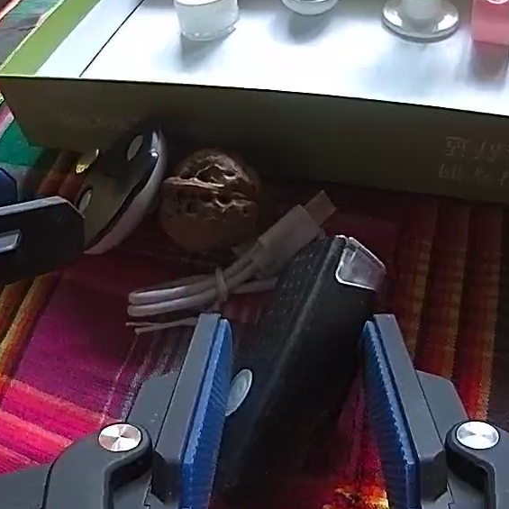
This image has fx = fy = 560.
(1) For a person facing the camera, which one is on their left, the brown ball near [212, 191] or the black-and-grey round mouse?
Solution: the brown ball
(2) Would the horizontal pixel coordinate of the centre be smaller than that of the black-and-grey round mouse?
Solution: no
